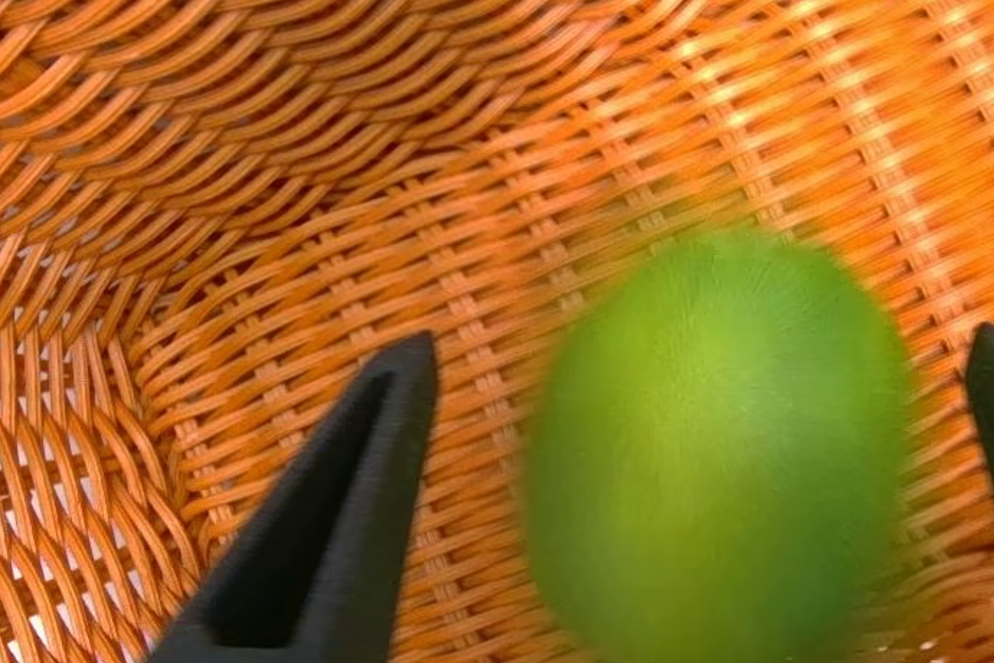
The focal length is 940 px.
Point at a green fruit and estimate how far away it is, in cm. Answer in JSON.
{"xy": [790, 428], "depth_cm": 17.4}
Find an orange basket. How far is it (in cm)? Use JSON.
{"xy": [195, 130], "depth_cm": 17.7}
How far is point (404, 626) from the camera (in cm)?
20.5
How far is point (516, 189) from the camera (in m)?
0.199
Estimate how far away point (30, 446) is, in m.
0.193
